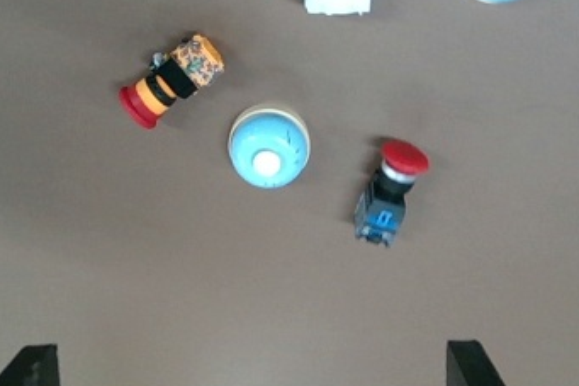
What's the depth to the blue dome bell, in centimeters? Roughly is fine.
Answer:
48
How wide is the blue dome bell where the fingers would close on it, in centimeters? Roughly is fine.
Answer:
6
